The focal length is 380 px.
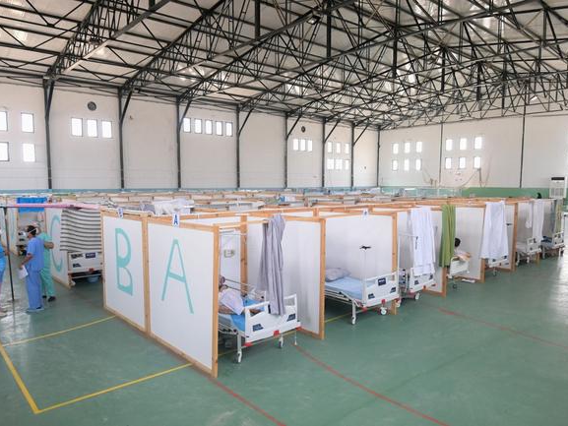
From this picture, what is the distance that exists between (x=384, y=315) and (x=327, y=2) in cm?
1038

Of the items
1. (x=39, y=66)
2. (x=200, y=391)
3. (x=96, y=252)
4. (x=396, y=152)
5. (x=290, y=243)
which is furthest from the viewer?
(x=396, y=152)

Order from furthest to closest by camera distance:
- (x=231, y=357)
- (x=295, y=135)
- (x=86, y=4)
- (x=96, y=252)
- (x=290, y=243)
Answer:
(x=295, y=135) > (x=86, y=4) > (x=96, y=252) > (x=290, y=243) > (x=231, y=357)

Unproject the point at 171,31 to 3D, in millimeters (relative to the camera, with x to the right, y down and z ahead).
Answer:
(-5225, -8428, 17813)

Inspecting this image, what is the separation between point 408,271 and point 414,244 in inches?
34.1

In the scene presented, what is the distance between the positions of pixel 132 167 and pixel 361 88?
17.0m

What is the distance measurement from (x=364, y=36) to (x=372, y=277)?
1527 centimetres

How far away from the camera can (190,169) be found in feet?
90.3

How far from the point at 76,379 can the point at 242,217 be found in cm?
362

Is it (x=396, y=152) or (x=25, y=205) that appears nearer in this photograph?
(x=25, y=205)

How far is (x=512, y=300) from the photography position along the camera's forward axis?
30.2 ft

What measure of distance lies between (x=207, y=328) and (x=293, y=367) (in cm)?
143

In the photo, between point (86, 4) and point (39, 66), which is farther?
point (39, 66)

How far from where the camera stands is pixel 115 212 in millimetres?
7770

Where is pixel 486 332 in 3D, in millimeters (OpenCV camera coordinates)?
(3780, 2221, 7191)

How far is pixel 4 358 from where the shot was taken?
594cm

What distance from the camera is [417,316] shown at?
26.3 feet

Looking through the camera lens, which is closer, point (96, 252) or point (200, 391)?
point (200, 391)

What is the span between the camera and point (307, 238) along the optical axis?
6813mm

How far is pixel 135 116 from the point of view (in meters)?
24.9

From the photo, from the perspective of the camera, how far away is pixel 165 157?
26.3 meters

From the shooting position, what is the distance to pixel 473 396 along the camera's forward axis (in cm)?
496

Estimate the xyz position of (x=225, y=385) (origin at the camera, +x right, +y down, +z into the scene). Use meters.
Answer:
(-0.79, 2.33, 5.18)
